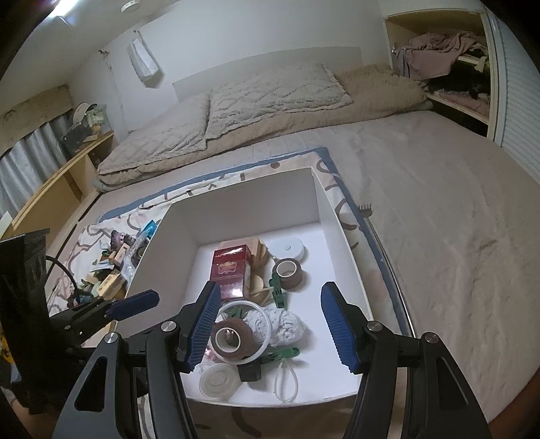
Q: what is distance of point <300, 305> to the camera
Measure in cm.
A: Maybe 27.1cm.
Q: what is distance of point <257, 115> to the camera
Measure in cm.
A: Maybe 80.2cm.
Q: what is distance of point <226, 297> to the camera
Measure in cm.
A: Maybe 25.3cm.
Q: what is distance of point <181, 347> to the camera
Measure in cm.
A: Maybe 6.6cm.
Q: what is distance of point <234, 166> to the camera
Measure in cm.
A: Maybe 67.8cm.
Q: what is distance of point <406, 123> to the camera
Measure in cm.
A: Maybe 65.9cm.
